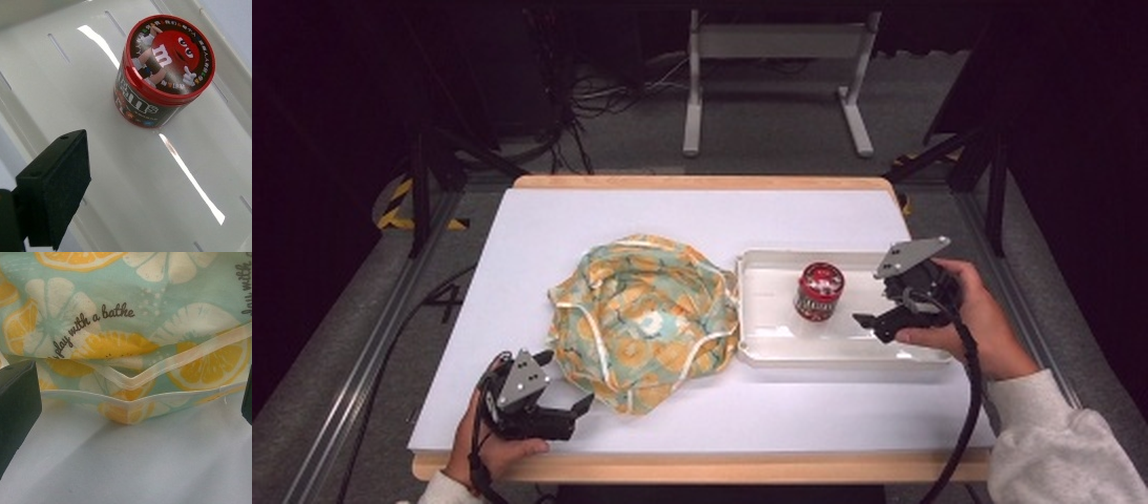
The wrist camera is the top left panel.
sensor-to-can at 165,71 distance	0.147m
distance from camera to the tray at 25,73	0.213m
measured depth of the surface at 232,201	0.209m
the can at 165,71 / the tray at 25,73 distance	0.132m
